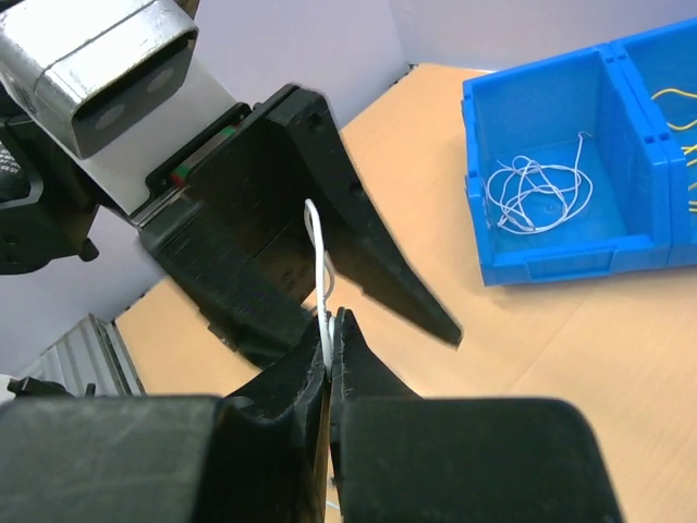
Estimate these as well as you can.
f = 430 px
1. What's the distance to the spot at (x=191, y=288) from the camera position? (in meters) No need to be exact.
0.14
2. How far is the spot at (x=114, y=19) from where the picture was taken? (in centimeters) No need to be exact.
10
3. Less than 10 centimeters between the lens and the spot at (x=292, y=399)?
yes
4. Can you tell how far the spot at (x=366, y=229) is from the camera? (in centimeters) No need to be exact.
18
